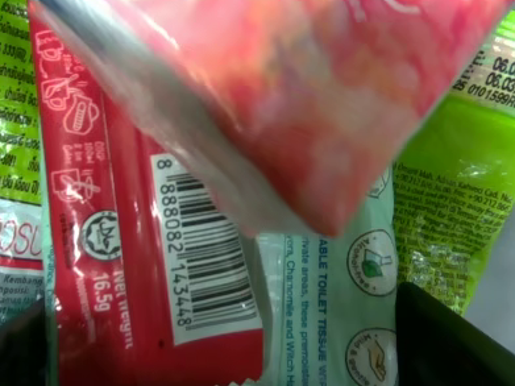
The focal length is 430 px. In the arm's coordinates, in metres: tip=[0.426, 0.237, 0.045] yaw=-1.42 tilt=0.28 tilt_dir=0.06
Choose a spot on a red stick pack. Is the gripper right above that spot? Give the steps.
Red stick pack: at (161, 320)
Spot straight below the gripper: (235, 306)
Error right in the picture ≈ -0.013 m
Error up in the picture ≈ 0.009 m, ignoring height (the point only appears below the landing spot because of the viewpoint)
Picture right, in the arm's axes = (cos(yaw), sin(yaw)) = (cos(-1.42), sin(-1.42)) = (0.150, -0.989)
Picture up, in the arm's axes = (-sin(yaw), cos(yaw)) = (0.989, 0.150)
Move = error right × picture right + error up × picture up = -0.013 × (0.150, -0.989) + 0.009 × (0.989, 0.150) = (0.007, 0.014) m
Goal = tip + move = (0.426, 0.237) + (0.007, 0.014) = (0.433, 0.251) m
Distance to move = √(0.007² + 0.014²) = 0.016 m
Lined up (within 0.02 m)? 0.016 < 0.02, so yes
